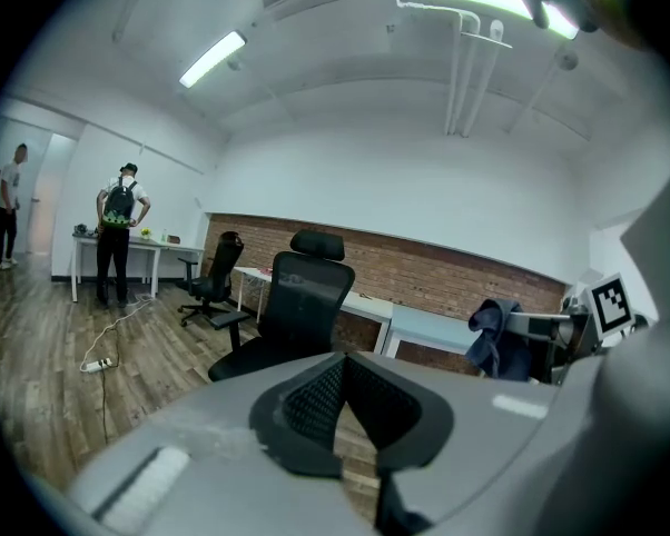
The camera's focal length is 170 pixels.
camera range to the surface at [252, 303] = 2.24 m
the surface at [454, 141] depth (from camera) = 1.32 m
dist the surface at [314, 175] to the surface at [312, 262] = 1.39 m
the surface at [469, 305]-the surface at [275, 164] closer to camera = the surface at [469, 305]
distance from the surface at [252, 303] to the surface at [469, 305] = 2.65 m
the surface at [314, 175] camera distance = 1.87 m
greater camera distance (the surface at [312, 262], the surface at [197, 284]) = the surface at [197, 284]
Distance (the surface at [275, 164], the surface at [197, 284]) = 1.85 m
